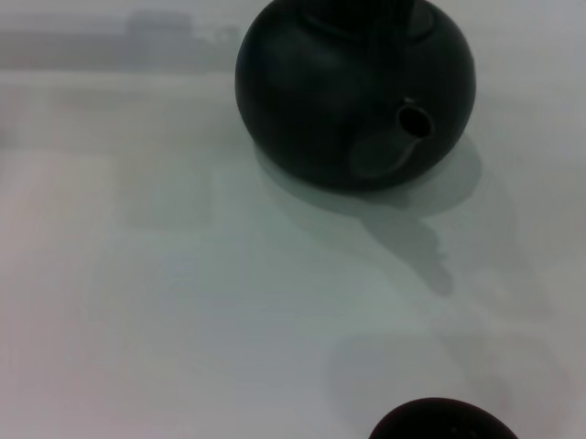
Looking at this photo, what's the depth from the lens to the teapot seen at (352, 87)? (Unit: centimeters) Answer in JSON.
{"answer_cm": 26}
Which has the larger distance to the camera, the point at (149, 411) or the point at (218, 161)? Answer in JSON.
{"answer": "point at (218, 161)"}
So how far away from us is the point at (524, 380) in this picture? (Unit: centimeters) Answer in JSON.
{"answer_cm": 24}
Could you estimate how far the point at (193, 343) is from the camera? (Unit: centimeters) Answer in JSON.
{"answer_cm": 24}
